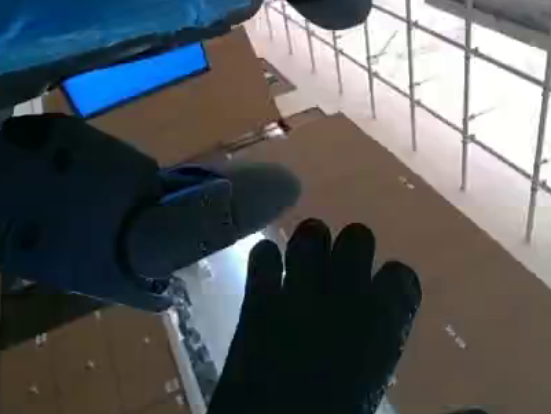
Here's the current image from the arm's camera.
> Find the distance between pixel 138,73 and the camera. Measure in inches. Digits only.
52.6
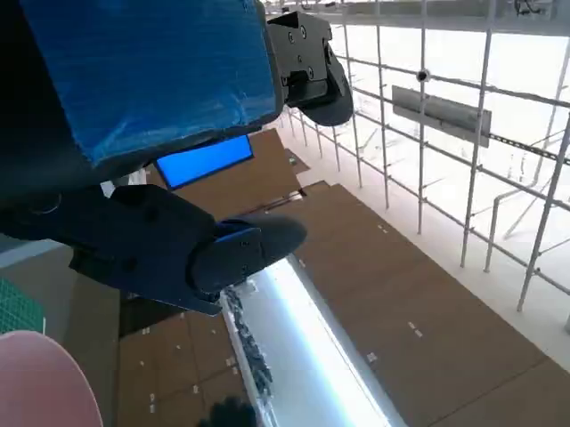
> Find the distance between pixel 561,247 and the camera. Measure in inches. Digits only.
92.5
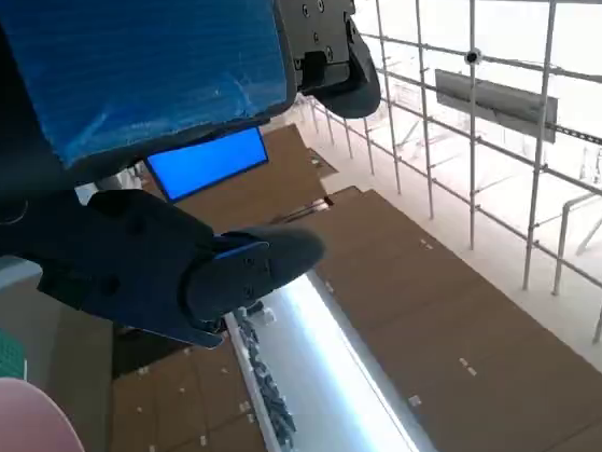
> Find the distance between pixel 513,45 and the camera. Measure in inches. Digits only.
102.6
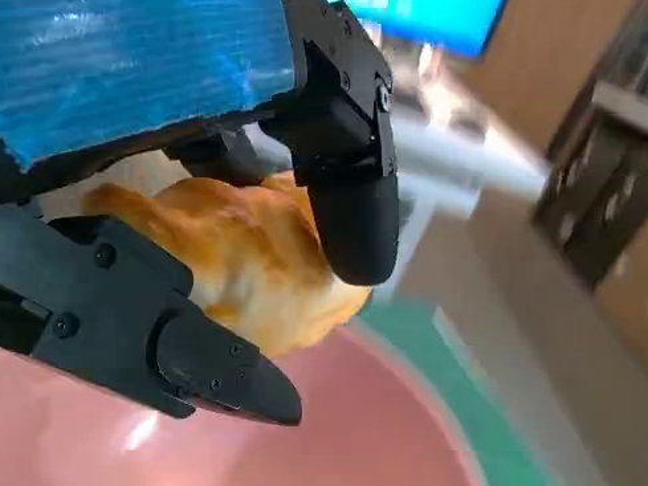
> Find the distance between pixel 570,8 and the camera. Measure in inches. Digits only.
120.9
